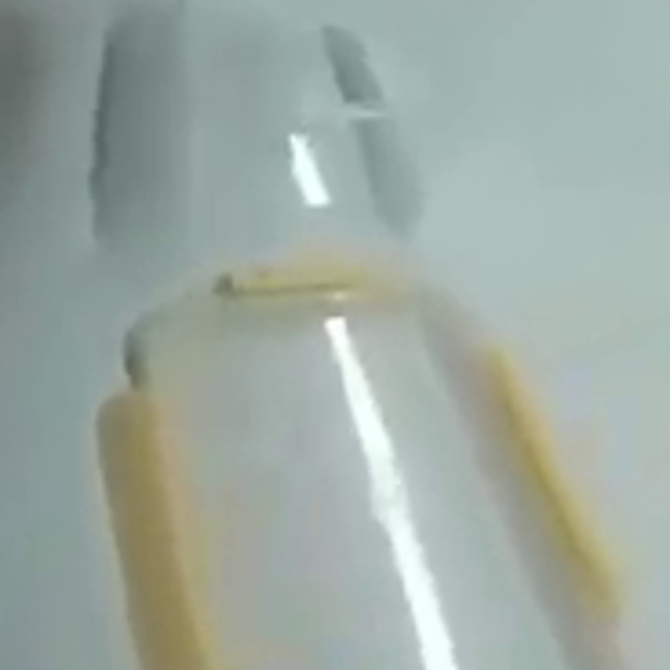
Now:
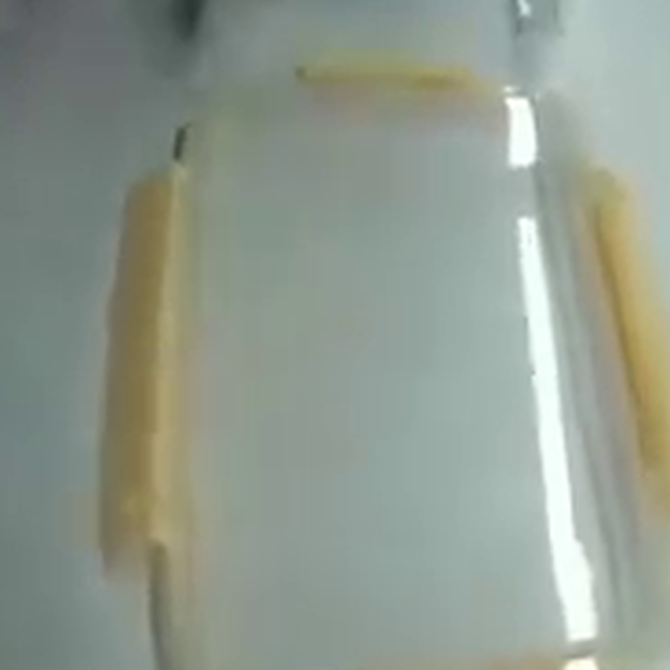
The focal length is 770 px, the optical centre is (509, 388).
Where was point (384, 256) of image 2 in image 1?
[331, 444]
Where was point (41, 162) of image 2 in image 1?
[7, 385]
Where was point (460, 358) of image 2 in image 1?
[413, 519]
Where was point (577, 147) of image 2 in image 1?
[462, 322]
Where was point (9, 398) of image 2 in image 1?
[36, 608]
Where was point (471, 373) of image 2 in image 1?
[424, 530]
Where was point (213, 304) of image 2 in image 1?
[201, 503]
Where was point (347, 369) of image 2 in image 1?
[327, 543]
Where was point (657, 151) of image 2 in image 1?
[523, 317]
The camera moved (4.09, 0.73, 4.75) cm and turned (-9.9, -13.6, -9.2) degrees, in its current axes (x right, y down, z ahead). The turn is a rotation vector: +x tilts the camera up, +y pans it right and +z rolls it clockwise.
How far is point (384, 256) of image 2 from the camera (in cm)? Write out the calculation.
Same point in image 1: (331, 444)
Lens distortion: small
Without the rotation = (331, 444) rotated by (9.9, 13.6, 9.2) degrees = (520, 297)
Parallax in x = 520 - 384 = 136 px
Pixels from centre = 520 - 509 = 11 px
Depth = (focal length * move right - pixels from centre * move ahead) / parallax = (770 * 4.09 - 11 * 4.75) / 136 = (3149.3 - 52.25) / 136 = 3097.05 / 136 = 22.8 cm
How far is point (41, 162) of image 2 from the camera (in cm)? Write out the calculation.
Same point in image 1: (7, 385)
Lens distortion: too large to triangulate
Estimated depth ≈ 21.1 cm
